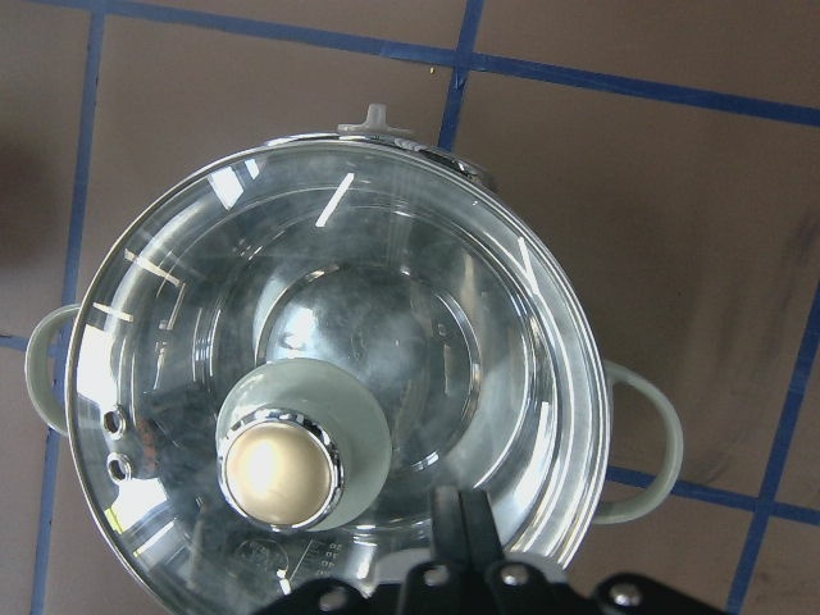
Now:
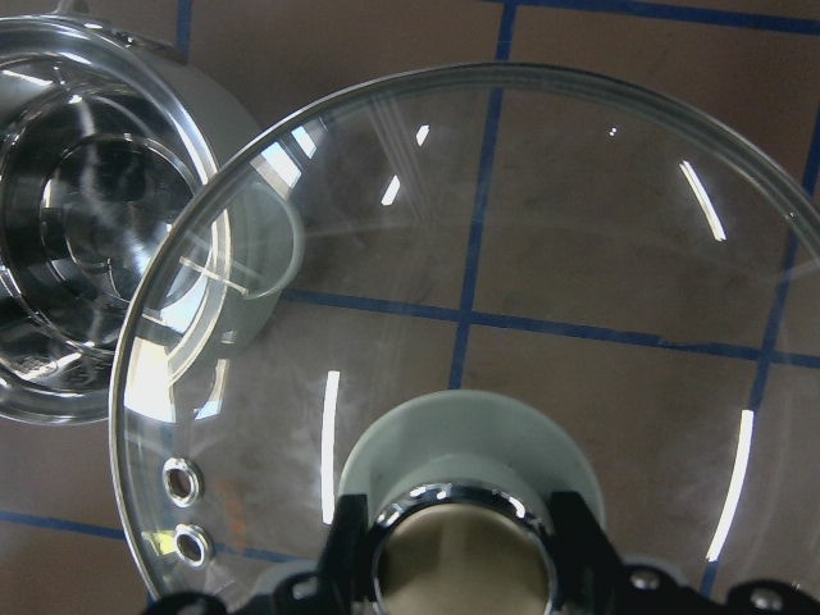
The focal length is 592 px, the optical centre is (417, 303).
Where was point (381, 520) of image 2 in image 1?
moved
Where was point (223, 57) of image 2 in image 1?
[497, 169]
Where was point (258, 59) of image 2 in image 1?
[540, 175]
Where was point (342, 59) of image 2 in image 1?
[649, 184]
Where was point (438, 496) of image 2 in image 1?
moved
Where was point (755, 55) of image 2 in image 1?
out of view
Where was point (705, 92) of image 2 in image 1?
out of view
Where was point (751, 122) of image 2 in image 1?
out of view
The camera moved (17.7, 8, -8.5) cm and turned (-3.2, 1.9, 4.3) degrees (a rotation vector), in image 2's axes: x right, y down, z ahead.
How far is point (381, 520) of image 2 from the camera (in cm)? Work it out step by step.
Match in image 1: it moved, so can't triangulate
Depth ≈ 13.3 cm
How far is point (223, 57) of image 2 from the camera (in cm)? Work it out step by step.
Match in image 1: (497, 169)
Lens distortion: small
With the camera's turn undone = (497, 169) rotated by (3.2, -1.9, -4.3) degrees = (467, 129)
Shift in x = 467 - 223 = 244 px
Pixels from centre = 467 - 417 = 50 px
Depth = (focal length · move right - pixels from centre · move ahead) / shift = (592 · 17.7 - 50 · (-8.5)) / 244 = (10478.4 - (-425)) / 244 = 10903.4 / 244 = 44.7 cm
